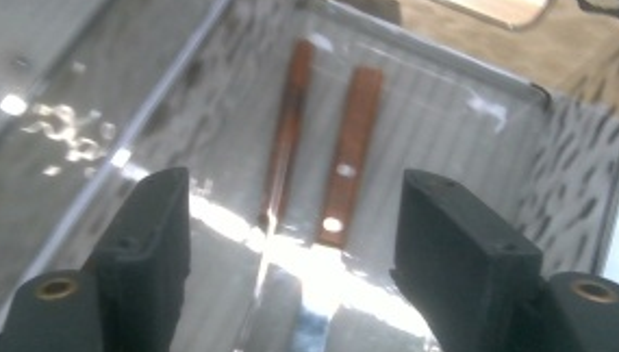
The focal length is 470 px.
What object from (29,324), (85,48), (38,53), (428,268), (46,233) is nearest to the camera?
(29,324)

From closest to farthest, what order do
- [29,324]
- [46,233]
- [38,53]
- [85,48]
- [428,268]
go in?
1. [29,324]
2. [428,268]
3. [85,48]
4. [46,233]
5. [38,53]

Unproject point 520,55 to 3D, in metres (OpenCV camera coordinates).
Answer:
(0.108, -0.063, 0.260)

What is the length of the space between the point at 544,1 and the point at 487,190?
9.1cm

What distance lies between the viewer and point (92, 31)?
6.82 inches

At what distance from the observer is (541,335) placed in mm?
71

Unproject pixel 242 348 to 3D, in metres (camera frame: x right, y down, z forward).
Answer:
(-0.030, 0.077, 0.209)

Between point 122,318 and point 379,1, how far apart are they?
0.789ft

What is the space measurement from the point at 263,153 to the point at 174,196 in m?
0.16

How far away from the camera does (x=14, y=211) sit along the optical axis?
7.00 inches

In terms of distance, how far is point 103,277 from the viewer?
6.6cm

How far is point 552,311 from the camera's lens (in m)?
0.07

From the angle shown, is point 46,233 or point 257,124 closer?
point 46,233

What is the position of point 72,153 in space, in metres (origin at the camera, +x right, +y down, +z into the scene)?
(-0.105, -0.010, 0.197)

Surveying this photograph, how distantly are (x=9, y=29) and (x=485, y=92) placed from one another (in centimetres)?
27.0

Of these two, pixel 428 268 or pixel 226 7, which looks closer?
pixel 428 268

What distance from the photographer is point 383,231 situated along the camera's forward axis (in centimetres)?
23.6

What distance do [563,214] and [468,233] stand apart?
13.7 cm

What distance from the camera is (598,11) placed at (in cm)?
22.2

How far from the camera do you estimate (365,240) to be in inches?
9.20

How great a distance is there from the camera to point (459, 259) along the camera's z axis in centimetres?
8.1

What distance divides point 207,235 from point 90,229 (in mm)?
75

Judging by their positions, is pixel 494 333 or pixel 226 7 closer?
pixel 494 333
